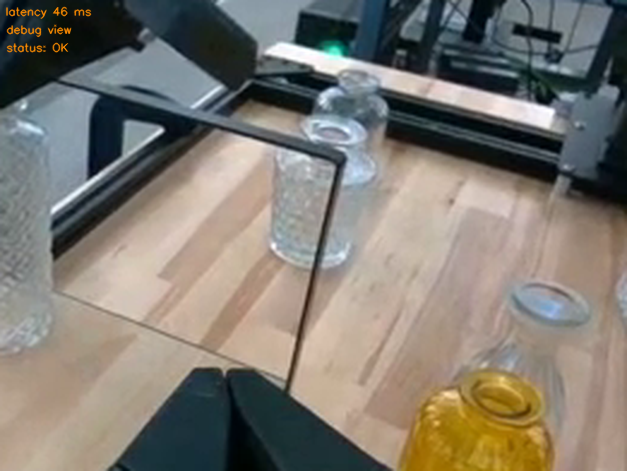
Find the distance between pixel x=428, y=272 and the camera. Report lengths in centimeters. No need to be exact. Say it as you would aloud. sixty centimetres
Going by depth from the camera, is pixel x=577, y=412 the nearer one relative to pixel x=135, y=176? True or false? true
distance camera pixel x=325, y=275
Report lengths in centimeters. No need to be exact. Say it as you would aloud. fifty-eight centimetres
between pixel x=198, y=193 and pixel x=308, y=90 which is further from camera pixel x=308, y=90
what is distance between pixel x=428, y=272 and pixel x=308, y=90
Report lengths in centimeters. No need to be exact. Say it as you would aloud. twenty-nine centimetres
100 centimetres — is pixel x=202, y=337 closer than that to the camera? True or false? true
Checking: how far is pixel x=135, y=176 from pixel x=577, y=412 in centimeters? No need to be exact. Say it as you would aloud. thirty-six centimetres
